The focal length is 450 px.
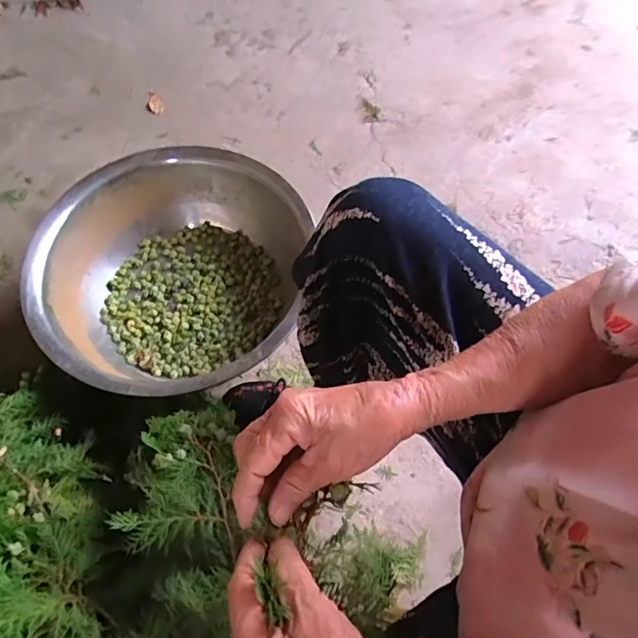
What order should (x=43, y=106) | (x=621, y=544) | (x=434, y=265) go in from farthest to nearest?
(x=43, y=106) > (x=434, y=265) > (x=621, y=544)

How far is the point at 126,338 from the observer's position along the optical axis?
79.3 cm

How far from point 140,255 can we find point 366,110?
607 mm

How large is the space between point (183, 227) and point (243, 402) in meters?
0.386

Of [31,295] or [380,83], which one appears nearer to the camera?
[31,295]

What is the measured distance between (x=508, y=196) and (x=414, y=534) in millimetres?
708

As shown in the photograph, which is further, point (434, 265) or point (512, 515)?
point (434, 265)

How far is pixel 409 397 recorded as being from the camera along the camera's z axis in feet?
0.949

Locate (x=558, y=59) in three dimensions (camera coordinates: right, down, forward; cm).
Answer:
(60.2, -65.2, 114.3)

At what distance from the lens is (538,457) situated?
27.6cm

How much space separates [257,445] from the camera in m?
0.280

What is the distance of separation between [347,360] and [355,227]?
158mm

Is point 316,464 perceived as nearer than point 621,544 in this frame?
No

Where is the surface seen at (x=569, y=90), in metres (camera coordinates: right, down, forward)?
(0.606, -0.553, 1.103)

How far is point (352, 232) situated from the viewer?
1.370 feet

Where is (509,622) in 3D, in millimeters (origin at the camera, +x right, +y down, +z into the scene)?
(113, 180, 269)

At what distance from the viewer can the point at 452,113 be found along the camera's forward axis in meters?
1.054

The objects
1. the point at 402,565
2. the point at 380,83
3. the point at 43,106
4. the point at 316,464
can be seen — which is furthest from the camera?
the point at 380,83

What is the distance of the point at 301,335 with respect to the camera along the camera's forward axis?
56.6cm

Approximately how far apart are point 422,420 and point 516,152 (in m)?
0.888

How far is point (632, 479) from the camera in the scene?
221mm

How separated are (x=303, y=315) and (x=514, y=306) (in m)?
0.237

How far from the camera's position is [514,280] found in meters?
0.394
